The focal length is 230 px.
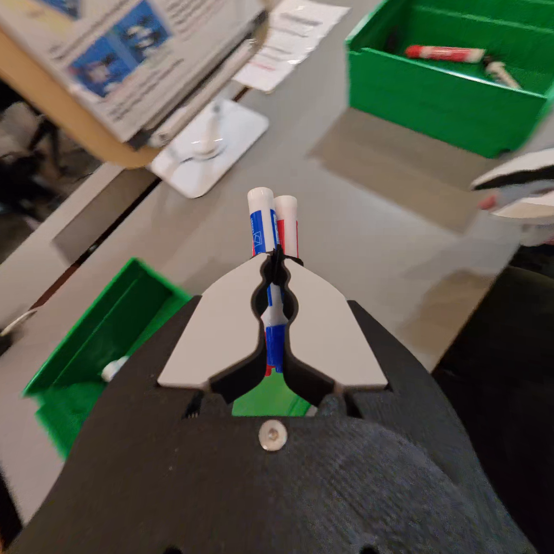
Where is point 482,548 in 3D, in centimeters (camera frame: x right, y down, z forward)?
(3.2, 4.3, 3.7)

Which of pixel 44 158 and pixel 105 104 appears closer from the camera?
pixel 105 104

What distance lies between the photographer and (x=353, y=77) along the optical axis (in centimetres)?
39.4

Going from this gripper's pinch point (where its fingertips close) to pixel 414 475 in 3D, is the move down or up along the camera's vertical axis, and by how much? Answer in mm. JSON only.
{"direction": "down", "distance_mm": 47}

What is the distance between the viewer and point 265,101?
1.644ft

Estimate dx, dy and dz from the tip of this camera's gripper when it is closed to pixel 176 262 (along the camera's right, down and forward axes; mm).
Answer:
(-180, -17, 277)

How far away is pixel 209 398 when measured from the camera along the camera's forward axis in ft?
0.20

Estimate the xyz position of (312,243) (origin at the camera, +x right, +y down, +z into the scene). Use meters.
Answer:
(0.058, -0.055, 0.381)

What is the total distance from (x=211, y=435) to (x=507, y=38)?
2.178ft

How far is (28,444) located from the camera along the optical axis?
0.37 meters

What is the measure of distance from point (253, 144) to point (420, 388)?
0.51 m

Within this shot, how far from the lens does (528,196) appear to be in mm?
245

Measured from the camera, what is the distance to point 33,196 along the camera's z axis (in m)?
1.59

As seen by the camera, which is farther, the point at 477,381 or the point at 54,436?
the point at 477,381

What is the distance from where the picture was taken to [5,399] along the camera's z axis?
0.41 metres

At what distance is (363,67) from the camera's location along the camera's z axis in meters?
0.37

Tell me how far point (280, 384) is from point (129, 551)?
31.0 cm

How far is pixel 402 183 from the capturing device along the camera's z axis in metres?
0.38

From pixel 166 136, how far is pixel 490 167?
0.48 metres

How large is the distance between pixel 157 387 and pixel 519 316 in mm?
492

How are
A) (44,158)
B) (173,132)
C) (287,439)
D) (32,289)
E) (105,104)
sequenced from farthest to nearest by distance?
(44,158), (32,289), (173,132), (105,104), (287,439)

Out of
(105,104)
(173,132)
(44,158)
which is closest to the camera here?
(105,104)

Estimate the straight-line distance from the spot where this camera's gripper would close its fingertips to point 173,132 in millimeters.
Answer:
301

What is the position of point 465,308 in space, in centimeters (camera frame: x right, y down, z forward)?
(25.0, 4.2, 30.9)

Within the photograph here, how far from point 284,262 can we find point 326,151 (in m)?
0.39

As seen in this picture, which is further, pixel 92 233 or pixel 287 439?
pixel 92 233

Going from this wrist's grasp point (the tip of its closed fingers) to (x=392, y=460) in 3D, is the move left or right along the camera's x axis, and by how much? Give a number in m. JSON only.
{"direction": "right", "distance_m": 0.025}
